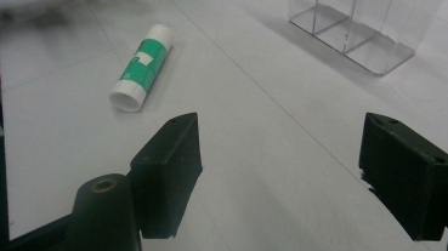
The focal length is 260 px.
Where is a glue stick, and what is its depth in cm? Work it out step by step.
Location: (140, 67)
Edge pixels: (130, 61), (156, 75)
Apparent size = sqrt((156 - 130)^2 + (75 - 61)^2) = 30 px
Physical size: about 2.4 cm
Distance from the camera = focal length * physical size / apparent size = 260 * 2.4 / 30 = 20.8 cm
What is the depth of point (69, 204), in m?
0.17
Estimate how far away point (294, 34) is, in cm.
28.2
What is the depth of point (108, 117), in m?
0.22
